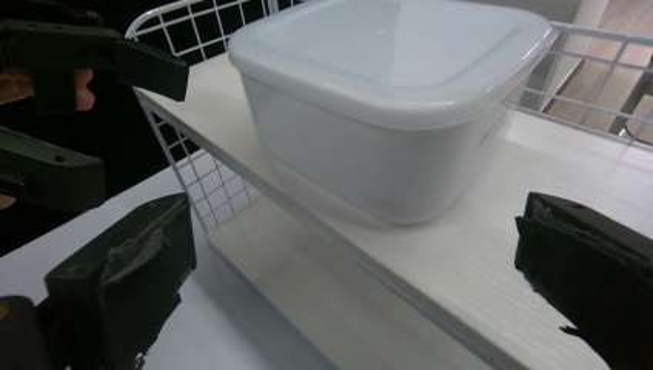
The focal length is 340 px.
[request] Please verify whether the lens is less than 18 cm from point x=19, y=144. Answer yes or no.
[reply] yes
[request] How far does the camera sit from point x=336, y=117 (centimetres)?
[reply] 12.9 cm
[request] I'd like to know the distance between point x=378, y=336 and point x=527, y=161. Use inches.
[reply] 7.9 in
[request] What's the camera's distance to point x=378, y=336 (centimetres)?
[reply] 29.9 cm
